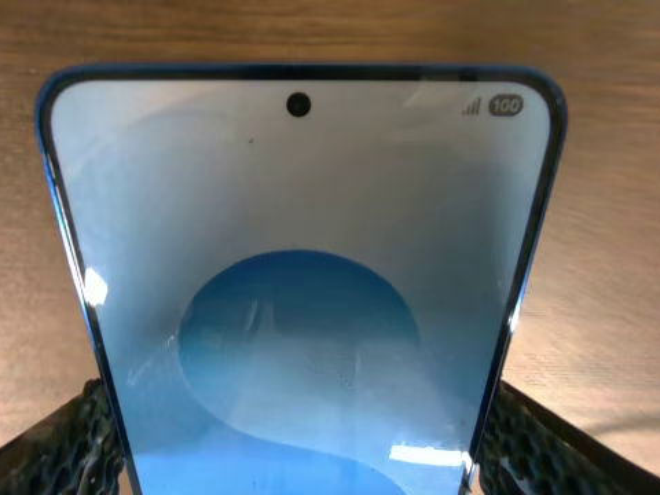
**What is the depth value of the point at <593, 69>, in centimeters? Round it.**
Around 19 cm.

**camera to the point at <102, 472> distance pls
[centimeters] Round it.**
8 cm or so.

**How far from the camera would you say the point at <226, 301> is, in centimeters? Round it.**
Roughly 7 cm.

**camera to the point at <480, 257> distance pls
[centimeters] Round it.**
The point at <480, 257> sits about 7 cm away.

